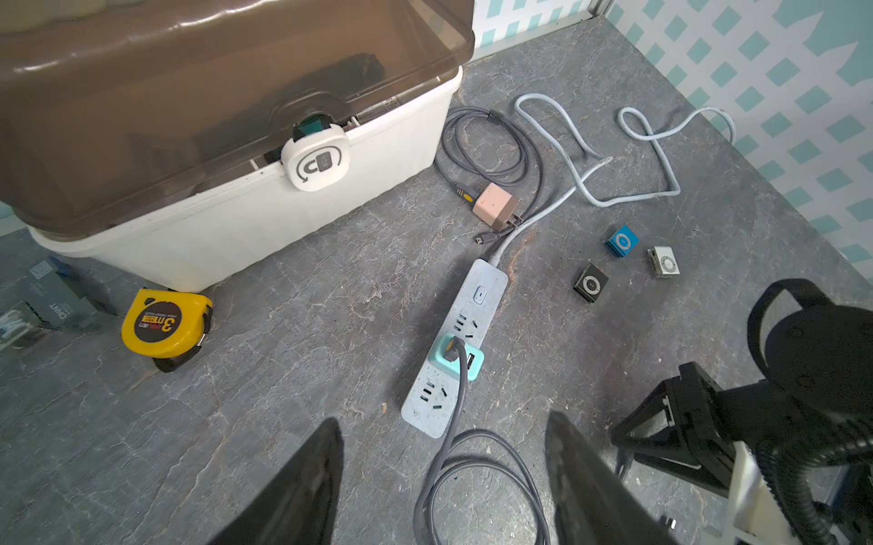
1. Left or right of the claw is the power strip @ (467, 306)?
Right!
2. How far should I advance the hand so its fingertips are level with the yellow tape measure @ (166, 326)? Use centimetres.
Still 15.5 cm.
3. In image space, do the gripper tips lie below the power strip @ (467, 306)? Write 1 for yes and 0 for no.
1.
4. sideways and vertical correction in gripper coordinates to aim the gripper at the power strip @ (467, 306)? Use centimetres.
The gripper should go 2.8 cm to the right and 9.6 cm down.
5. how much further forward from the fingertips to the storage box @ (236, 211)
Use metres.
0.164 m in the pointing direction.
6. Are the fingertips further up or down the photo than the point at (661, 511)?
In the photo, the fingertips appear further up.
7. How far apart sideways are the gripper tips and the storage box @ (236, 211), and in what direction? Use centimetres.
15.7 cm to the left, more or less.
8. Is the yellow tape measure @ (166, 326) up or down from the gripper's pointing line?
You'd move down.
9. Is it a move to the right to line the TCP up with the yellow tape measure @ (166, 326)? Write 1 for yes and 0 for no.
0
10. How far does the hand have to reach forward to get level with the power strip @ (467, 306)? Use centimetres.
20.8 cm forward.
